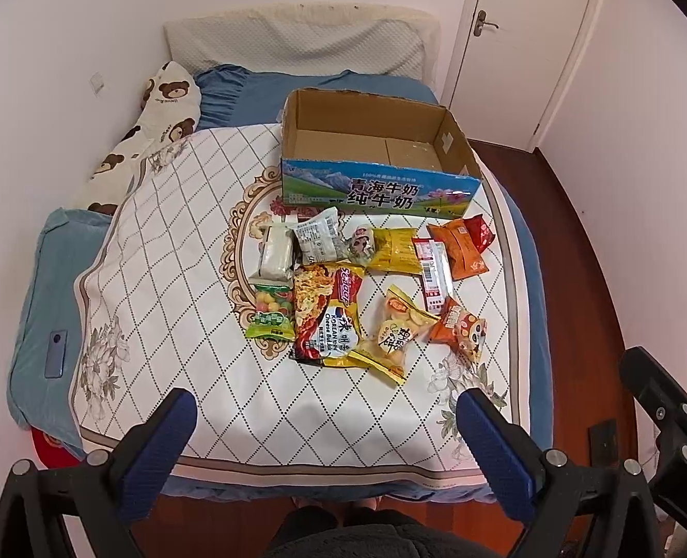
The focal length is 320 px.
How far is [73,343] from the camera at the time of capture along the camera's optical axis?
55.5 cm

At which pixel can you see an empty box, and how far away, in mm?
(380, 195), 388 mm

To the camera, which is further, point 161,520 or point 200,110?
point 200,110

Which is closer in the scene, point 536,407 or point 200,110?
point 536,407

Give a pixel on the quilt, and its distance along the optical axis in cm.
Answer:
(167, 256), 38.5 cm

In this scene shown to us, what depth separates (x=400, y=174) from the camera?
0.359 meters

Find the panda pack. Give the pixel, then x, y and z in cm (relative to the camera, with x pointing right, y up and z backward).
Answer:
[462, 328], at (14.1, -5.7, -35.6)

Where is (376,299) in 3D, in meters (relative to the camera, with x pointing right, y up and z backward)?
(0.039, -0.025, -0.378)

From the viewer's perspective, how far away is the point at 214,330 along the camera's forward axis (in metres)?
0.349

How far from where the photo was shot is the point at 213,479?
339 mm

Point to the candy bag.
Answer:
[270,316]

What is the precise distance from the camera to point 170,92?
107.3cm

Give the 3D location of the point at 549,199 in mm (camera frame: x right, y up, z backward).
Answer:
(1377, 547, -1750)

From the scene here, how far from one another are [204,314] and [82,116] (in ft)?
3.738

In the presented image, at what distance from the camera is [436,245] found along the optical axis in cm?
39.9

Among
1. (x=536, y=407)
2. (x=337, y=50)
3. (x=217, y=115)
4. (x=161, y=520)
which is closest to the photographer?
(x=536, y=407)

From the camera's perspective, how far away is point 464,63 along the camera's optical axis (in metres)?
1.504

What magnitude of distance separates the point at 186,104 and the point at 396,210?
1.213 m

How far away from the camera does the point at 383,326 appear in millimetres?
361

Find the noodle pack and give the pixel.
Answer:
[326, 312]

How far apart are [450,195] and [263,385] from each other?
33.0cm

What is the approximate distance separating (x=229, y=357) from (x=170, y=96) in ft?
4.281

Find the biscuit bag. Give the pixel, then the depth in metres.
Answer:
[394,330], 0.358 metres
